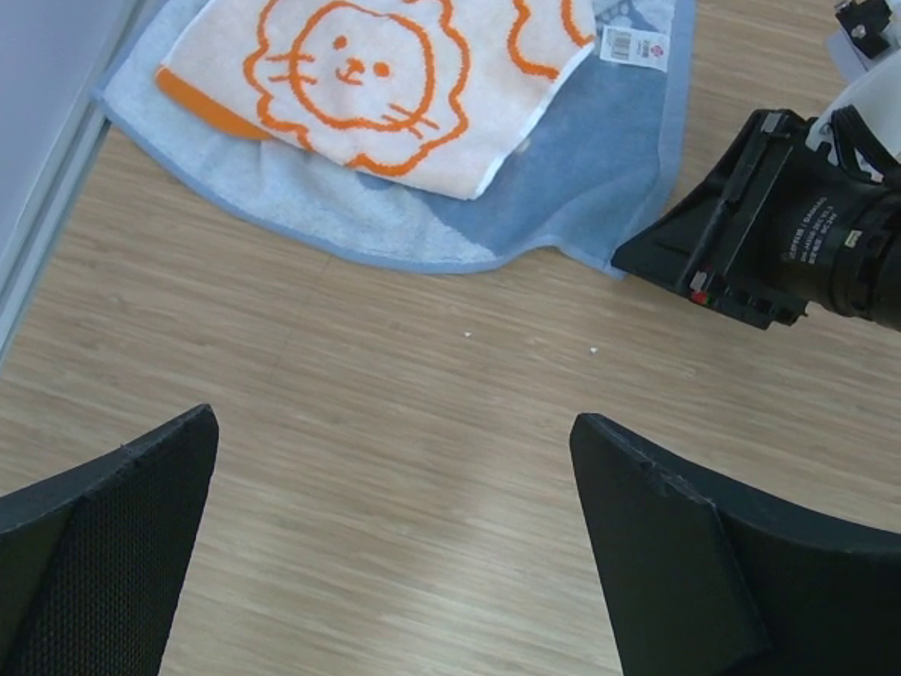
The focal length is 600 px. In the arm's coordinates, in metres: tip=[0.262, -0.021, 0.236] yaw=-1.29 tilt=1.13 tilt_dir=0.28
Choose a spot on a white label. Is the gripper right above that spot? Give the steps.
White label: at (625, 46)
Where the gripper would land: (403, 469)
Error right in the image ≈ 0.159 m
Error up in the image ≈ 0.298 m
Image right, in the arm's axes = (cos(yaw), sin(yaw)) = (cos(-1.29), sin(-1.29)) = (0.277, -0.961)
Image up, in the arm's axes = (-sin(yaw), cos(yaw)) = (0.961, 0.277)
Move = error right × image right + error up × image up = 0.159 × (0.277, -0.961) + 0.298 × (0.961, 0.277) = (0.330, -0.070) m
Goal = tip + move = (0.262, -0.021) + (0.330, -0.070) = (0.592, -0.091) m
Distance to move = √(0.330² + (-0.070)²) = 0.337 m
Lined up (within 0.02 m)? 0.337 ≥ 0.02, so no
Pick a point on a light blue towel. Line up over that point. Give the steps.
Light blue towel: at (591, 178)
Where the gripper would land: (403, 469)
Error right in the image ≈ 0.128 m
Error up in the image ≈ 0.193 m
Image right, in the arm's axes = (cos(yaw), sin(yaw)) = (cos(-1.29), sin(-1.29)) = (0.277, -0.961)
Image up, in the arm's axes = (-sin(yaw), cos(yaw)) = (0.961, 0.277)
Move = error right × image right + error up × image up = 0.128 × (0.277, -0.961) + 0.193 × (0.961, 0.277) = (0.221, -0.070) m
Goal = tip + move = (0.262, -0.021) + (0.221, -0.070) = (0.483, -0.091) m
Distance to move = √(0.221² + (-0.070)²) = 0.232 m
Lined up before the move (within 0.02 m)? 0.232 ≥ 0.02, so no
